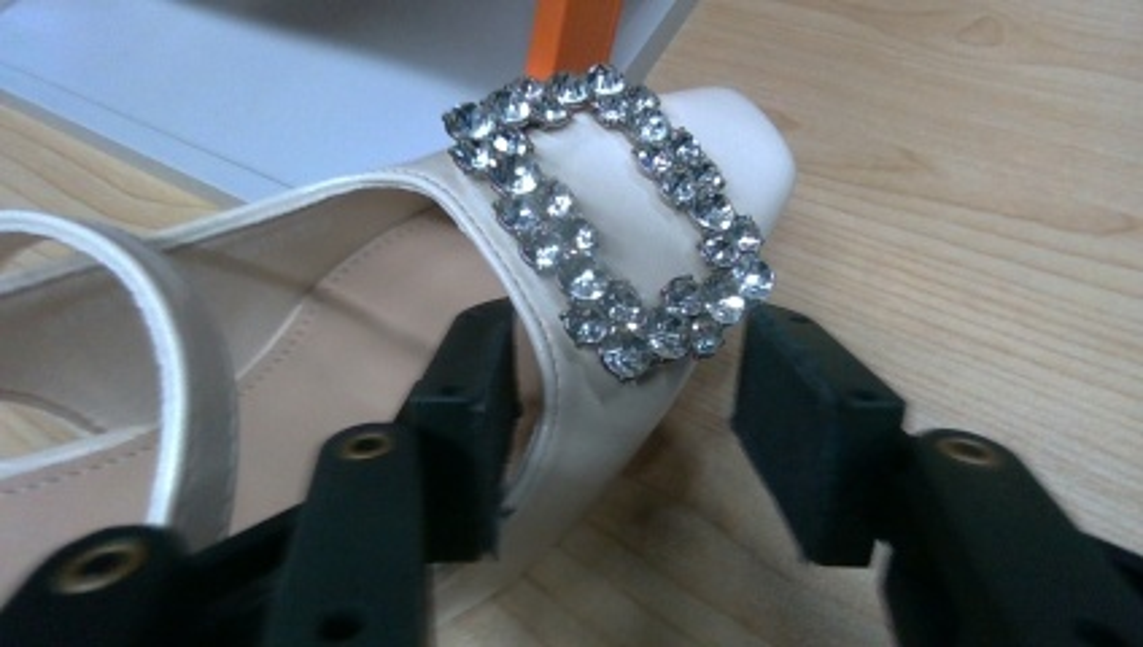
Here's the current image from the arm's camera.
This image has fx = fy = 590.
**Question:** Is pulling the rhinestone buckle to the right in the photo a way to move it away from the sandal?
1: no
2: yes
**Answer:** 2

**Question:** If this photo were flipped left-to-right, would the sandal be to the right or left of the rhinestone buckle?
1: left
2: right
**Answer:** 2

